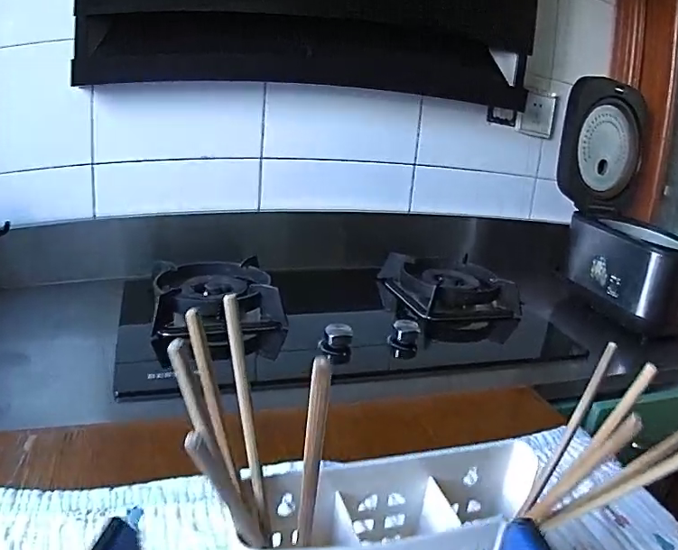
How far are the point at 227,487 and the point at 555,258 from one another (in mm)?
1273

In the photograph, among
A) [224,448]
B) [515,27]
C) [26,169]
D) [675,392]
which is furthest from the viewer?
[515,27]

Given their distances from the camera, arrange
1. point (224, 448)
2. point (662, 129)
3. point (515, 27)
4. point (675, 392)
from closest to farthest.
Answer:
point (224, 448) < point (675, 392) < point (515, 27) < point (662, 129)

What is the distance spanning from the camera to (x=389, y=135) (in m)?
1.145

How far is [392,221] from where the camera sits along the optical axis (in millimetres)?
1185

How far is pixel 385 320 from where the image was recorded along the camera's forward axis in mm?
928

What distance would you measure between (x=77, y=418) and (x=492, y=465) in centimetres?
47.6

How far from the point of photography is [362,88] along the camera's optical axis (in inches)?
43.09

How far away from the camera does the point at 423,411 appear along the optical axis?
64.9 centimetres

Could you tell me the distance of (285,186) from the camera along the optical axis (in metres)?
1.117

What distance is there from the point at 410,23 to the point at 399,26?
0.022 m

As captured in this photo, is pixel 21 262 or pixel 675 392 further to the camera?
pixel 21 262

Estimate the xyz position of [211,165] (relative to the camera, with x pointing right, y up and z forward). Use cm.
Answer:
(-24.4, 21.9, 105.6)

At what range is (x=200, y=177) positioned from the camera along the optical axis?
3.473 feet

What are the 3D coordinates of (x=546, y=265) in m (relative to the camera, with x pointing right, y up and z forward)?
(0.520, 0.038, 1.337)

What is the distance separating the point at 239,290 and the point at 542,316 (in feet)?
1.861

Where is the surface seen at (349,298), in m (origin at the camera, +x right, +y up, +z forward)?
(0.020, -0.043, 1.016)

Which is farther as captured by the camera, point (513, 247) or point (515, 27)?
point (513, 247)

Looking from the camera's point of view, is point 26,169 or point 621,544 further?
point 26,169

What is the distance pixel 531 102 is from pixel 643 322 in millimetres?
564

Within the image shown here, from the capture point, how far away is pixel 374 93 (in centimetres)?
110.3

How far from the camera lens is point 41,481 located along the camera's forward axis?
45.7 cm

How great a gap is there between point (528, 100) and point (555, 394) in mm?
729
